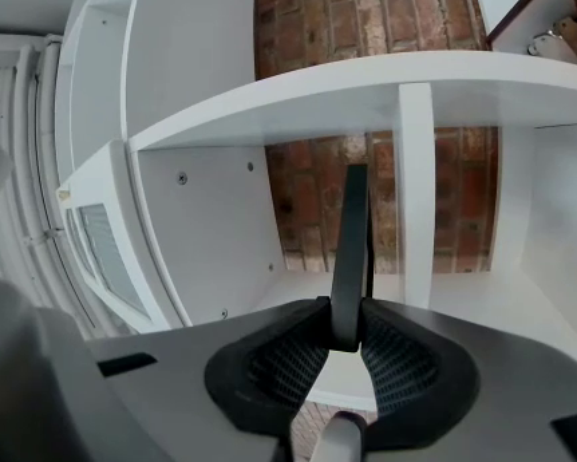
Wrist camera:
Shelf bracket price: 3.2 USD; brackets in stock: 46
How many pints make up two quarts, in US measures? Four pints.
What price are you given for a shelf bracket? The shelf bracket price is 3.2 USD.
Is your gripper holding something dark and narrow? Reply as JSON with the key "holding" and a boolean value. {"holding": true}
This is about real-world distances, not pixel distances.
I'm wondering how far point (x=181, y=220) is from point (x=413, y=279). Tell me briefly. 0.239m or so.
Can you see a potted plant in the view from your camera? No, there's no potted plant in view.
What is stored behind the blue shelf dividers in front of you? The shelf dividers are white, not blue, and there's a brick surface behind them.
